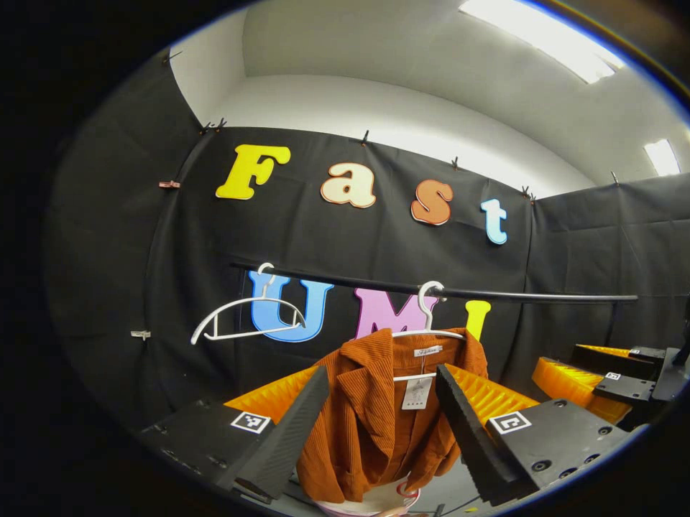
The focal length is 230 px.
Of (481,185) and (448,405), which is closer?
(448,405)

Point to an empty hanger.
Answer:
(246, 319)

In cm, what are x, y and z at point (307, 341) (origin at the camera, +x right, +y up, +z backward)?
(-15.1, -35.1, -80.8)

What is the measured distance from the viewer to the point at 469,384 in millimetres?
98

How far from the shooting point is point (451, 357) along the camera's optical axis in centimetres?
34.4

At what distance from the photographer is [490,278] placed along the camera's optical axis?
82.5 centimetres

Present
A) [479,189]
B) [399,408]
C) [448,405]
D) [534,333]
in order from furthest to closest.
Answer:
[479,189]
[534,333]
[399,408]
[448,405]

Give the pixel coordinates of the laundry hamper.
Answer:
(361, 506)

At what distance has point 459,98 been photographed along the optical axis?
4.968 feet

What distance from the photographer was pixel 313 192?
938 millimetres

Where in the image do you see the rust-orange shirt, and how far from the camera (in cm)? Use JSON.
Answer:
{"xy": [369, 424], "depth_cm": 25.9}

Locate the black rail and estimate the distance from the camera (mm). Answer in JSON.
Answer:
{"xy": [534, 296], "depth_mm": 256}

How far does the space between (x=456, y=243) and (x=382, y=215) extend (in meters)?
0.35

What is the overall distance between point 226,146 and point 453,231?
1233 millimetres

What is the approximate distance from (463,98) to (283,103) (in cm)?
166.3

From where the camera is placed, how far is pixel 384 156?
98.5cm

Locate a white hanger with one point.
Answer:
[428, 316]

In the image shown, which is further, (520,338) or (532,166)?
(532,166)

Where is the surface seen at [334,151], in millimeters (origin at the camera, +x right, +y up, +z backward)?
(-68, 578, -987)

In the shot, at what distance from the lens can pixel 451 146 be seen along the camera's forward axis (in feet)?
4.53

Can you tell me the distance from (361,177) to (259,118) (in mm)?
1130

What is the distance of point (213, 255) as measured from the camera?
0.85 metres
